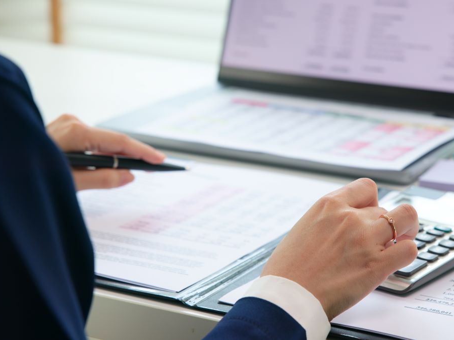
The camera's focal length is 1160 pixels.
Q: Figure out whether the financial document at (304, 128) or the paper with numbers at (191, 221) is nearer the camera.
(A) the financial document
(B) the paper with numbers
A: (B) the paper with numbers
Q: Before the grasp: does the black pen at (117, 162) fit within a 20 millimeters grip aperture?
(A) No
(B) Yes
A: (B) Yes
